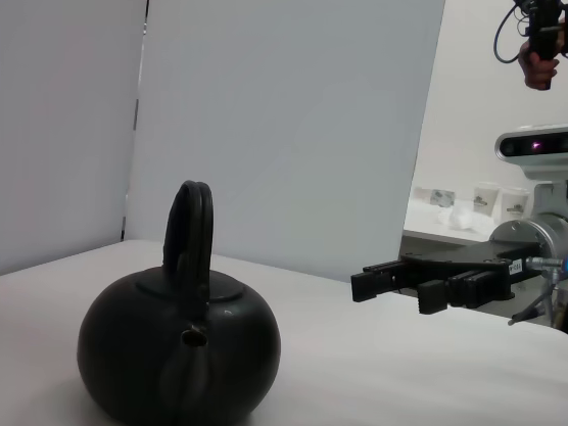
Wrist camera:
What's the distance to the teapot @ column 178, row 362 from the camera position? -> approx. 355 millimeters
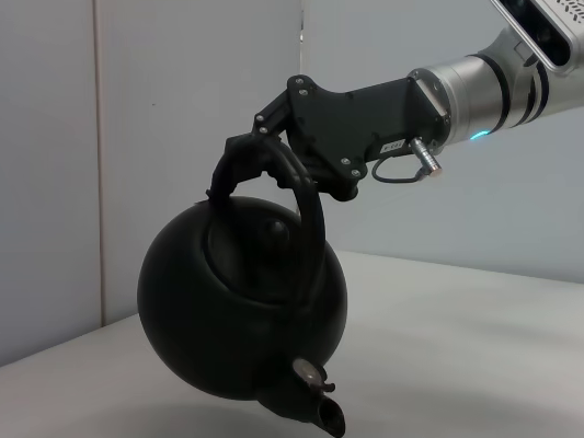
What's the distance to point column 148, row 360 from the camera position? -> approx. 558 millimeters
